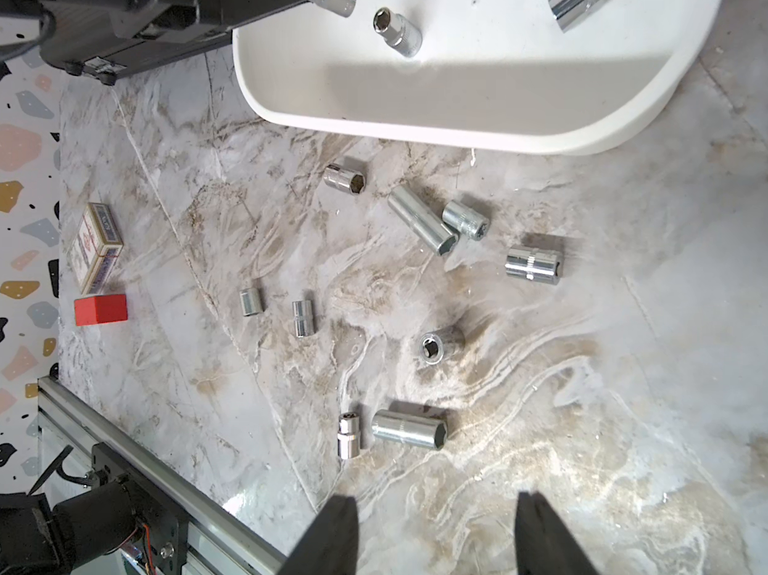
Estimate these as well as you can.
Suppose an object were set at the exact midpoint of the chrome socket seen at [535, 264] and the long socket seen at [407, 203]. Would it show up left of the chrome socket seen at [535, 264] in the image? yes
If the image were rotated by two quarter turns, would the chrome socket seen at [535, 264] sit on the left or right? left
